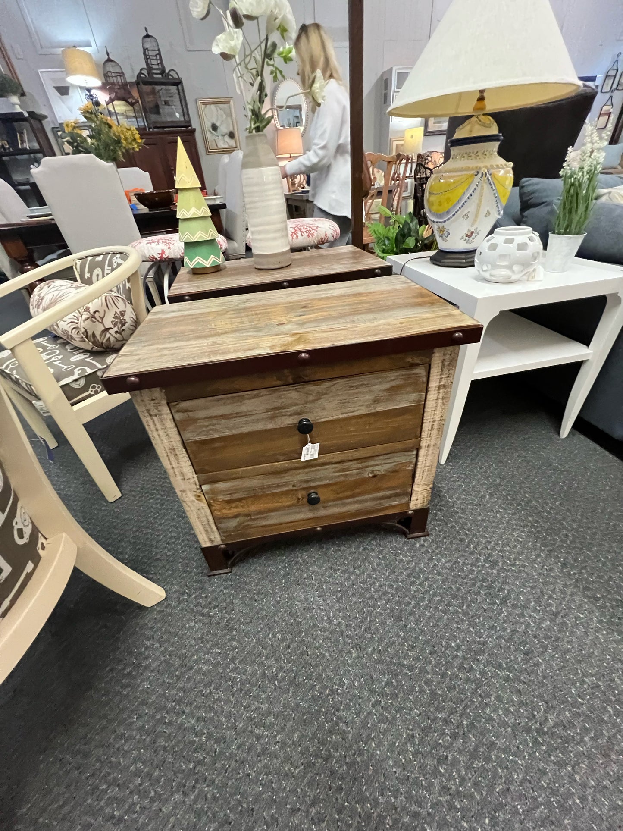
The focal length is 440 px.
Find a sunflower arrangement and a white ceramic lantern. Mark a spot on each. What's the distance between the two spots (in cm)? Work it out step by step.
Sunflower arrangement: at (101, 136), depth ~ 271.6 cm
White ceramic lantern: at (509, 254), depth ~ 133.1 cm
Difference across the image ~ 227.6 cm
Depth difference = 271.6 - 133.1 = 138.5 cm
Straight-line distance = sqrt(difference across the image**2 + depth difference**2) = sqrt(227.6**2 + 138.5**2) = 266.4 cm
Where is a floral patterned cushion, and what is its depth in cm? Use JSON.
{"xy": [89, 318], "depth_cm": 153.8}
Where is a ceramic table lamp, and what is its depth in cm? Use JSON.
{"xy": [81, 70], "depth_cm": 406.7}
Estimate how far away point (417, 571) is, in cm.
134.8
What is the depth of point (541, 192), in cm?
172.9
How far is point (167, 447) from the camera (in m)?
1.12
